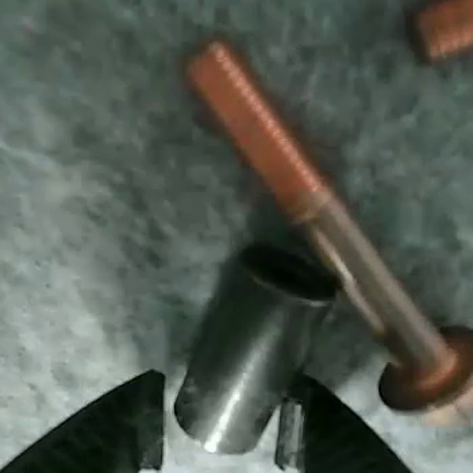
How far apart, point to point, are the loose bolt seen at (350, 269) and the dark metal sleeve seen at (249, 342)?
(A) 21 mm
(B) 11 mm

A

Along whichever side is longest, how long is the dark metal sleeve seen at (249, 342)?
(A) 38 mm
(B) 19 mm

A

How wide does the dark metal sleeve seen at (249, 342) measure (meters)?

0.020 m.

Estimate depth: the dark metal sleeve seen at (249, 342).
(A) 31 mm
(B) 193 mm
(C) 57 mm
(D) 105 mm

D

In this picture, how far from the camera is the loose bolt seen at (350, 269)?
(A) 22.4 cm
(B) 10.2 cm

B

